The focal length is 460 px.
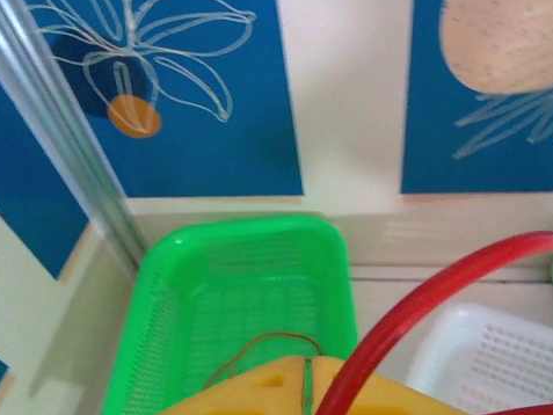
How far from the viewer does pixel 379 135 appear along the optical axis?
51.5 cm

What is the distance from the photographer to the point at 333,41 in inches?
17.43

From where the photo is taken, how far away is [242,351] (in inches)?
23.13

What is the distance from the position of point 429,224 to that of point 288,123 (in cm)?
24.3

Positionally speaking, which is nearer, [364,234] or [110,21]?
[110,21]

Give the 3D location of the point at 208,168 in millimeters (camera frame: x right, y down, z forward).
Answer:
(-87, -49, 589)

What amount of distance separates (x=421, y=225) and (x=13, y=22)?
0.521 m

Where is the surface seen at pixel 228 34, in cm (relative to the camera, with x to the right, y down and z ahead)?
(-4.6, -17.1, 45.3)

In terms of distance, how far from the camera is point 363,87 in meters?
0.475

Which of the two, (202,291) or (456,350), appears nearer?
(456,350)

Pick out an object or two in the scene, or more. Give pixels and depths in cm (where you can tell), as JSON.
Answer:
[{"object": "red cable", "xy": [441, 282]}, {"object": "green basket", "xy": [242, 235], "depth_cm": 62.2}]

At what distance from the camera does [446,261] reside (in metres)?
0.658

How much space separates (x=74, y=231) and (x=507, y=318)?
523 millimetres

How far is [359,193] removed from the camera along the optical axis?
0.585 meters

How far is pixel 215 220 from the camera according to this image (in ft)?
2.161

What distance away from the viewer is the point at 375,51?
44.5cm

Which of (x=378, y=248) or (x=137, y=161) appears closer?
(x=137, y=161)

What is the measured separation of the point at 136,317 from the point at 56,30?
0.320 m
